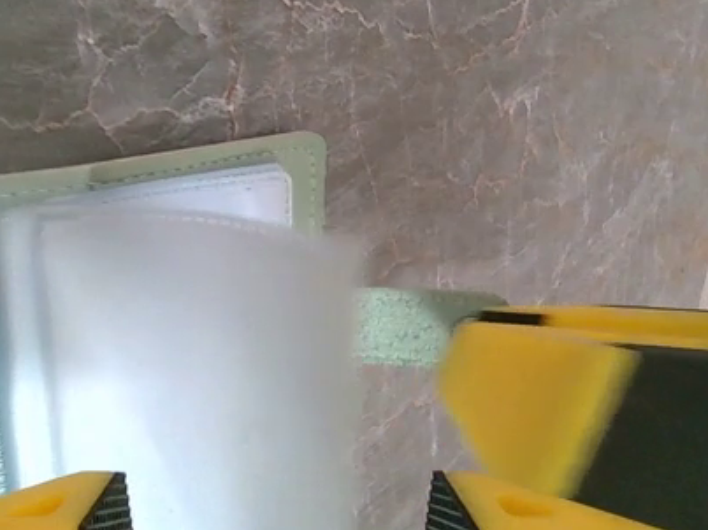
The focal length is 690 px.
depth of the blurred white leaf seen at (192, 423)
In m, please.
0.146
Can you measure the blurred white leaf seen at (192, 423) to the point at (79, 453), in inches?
1.1
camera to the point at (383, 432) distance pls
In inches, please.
8.6
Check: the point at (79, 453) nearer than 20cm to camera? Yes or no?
yes
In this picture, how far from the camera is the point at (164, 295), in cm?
13.2
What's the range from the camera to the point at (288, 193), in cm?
15.6
